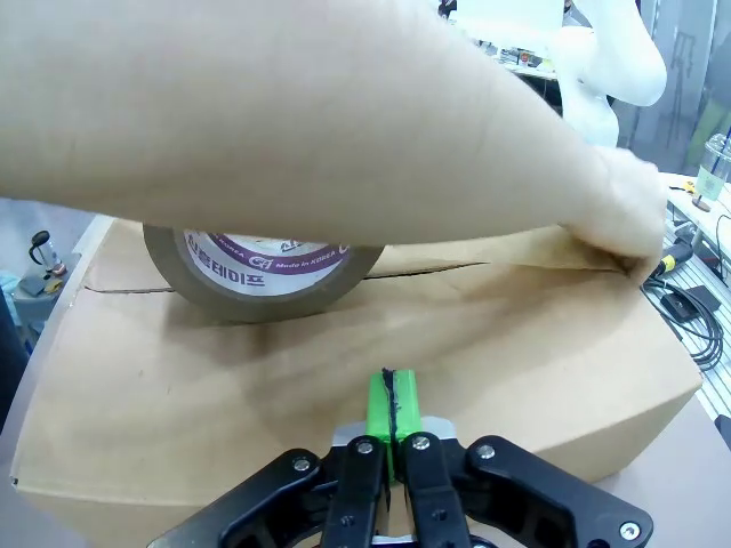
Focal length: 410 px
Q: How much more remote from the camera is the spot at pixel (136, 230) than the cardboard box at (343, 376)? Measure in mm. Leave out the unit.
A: 91
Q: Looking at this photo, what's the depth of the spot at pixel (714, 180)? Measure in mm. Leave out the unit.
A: 696
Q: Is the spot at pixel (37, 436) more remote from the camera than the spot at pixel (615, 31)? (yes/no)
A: no
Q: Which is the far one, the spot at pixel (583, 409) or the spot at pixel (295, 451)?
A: spot at pixel (583, 409)
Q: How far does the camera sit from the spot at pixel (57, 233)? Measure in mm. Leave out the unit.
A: 2000
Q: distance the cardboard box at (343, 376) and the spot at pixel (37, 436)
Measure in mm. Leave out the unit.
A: 146
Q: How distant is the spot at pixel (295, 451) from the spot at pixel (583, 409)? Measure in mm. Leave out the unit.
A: 129
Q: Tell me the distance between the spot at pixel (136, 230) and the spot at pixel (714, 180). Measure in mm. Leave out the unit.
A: 1096
